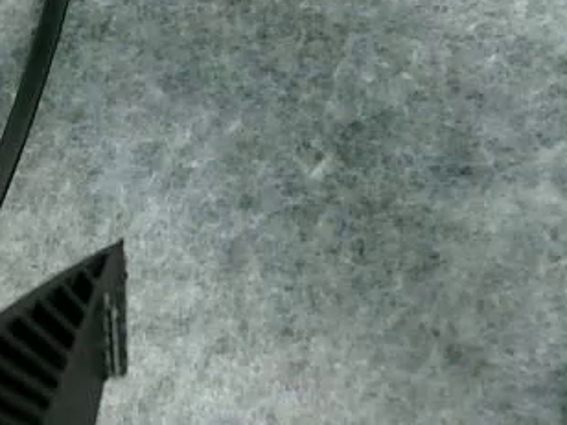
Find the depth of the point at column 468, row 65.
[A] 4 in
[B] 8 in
[B]
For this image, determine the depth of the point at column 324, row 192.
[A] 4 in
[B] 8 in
[B]
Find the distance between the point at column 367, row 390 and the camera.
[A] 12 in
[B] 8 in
[B]
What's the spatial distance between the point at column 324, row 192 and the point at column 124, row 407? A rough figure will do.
3 in.
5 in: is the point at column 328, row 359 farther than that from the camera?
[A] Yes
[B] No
[A]
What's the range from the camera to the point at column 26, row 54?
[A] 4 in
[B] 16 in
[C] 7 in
[C]
